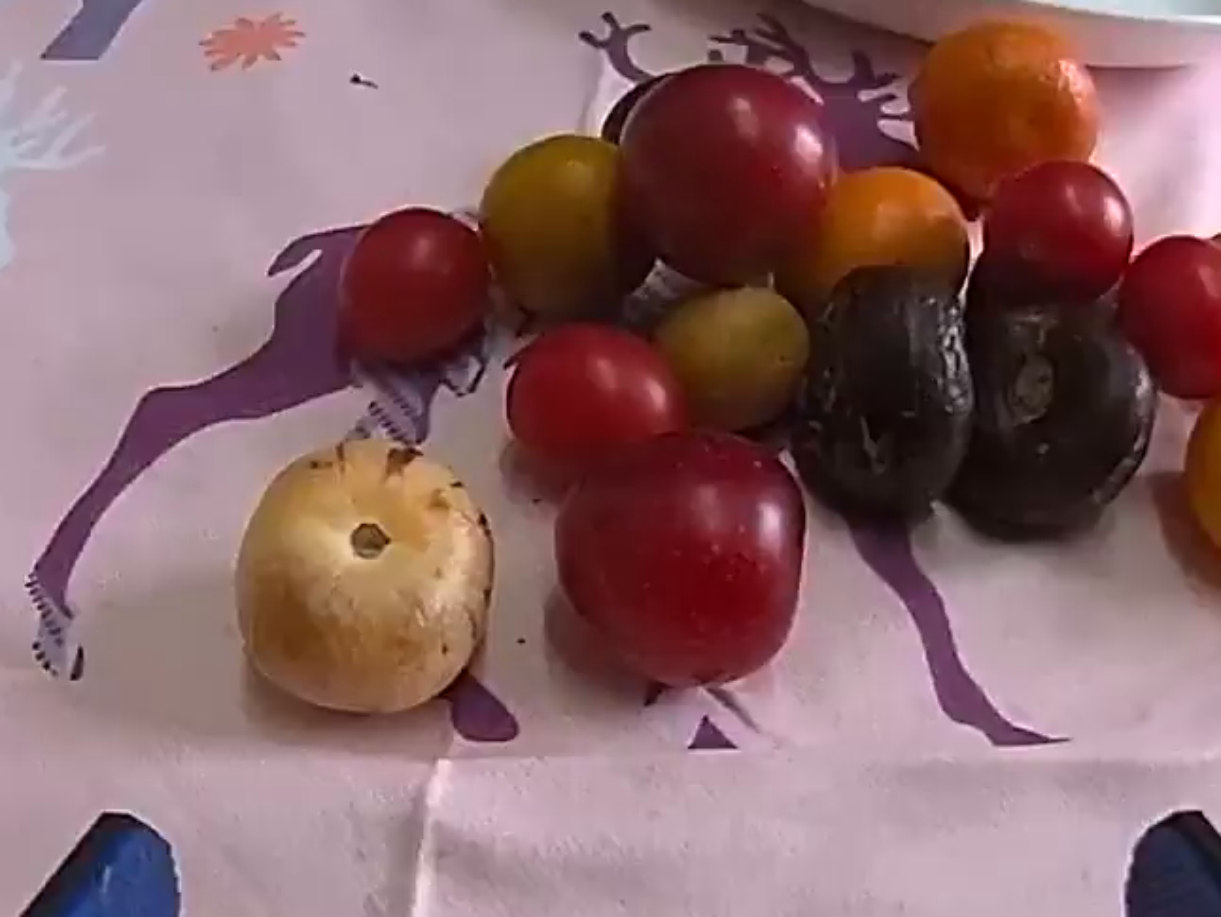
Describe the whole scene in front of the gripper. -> A group of round fruits or vegetables in red, orange, yellow-green, pale yellow and nearly black sits on a pale pink cloth printed with purple deer-like figures. Part of a white rounded object shows at the top right edge. Two blue gripper tips are visible in the bottom corners.
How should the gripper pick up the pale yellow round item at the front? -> Gently, by its sides, without squeezing hard.
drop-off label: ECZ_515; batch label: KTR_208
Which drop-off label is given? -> ECZ_515
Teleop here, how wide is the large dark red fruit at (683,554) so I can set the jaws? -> About 37 millimeters
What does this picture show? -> It shows a cluster of colourful round produce on a pink patterned cloth, seen from just behind a gripper's blue tips.
